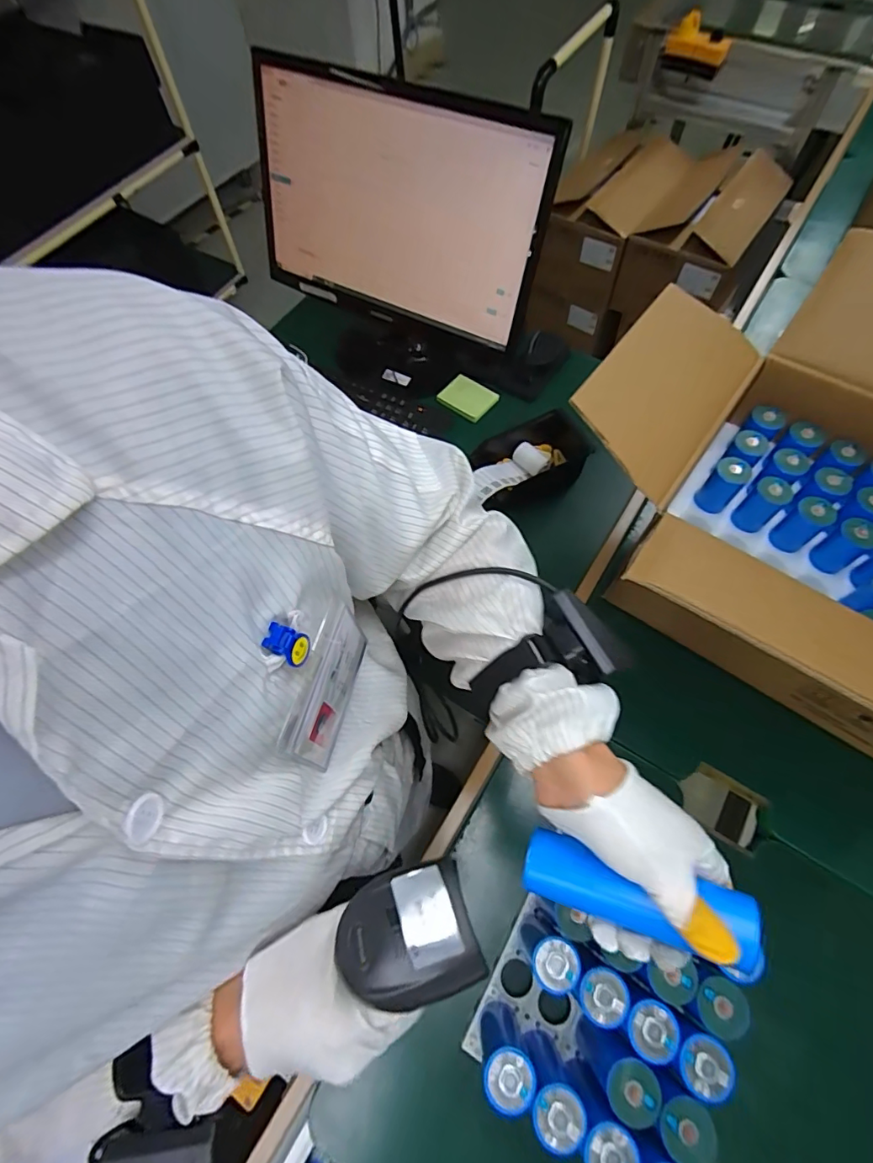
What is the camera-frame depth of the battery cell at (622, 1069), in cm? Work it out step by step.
Opposite edges: (582, 1017), (645, 1130)
Real size across the view ≈ 10.5 cm
Size in the image = √((645 - 582)² + (1130 - 1017)²) = 129 px
Focal length ≈ 510 px
Depth = focal length · real size / size in the image = 510 · 10.5 / 129 = 41.5 cm
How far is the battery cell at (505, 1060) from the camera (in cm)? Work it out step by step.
Opposite edges: (502, 1003), (511, 1118)
Real size across the view ≈ 9.7 cm
Size in the image = √((511 - 502)² + (1118 - 1003)²) = 115 px
Depth = focal length · real size / size in the image = 510 · 9.7 / 115 = 43.0 cm
